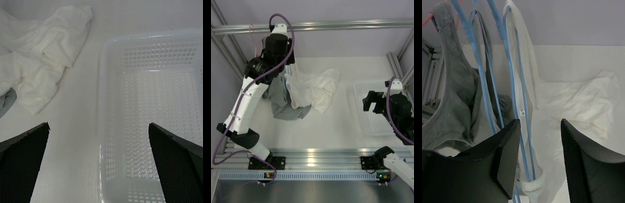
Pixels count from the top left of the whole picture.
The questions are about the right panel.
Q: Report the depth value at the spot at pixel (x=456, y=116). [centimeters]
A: 35
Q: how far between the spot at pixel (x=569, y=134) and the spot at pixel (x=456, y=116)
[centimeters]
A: 30
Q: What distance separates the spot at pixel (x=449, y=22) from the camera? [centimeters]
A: 27
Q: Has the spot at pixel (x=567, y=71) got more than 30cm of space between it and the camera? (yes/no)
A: yes
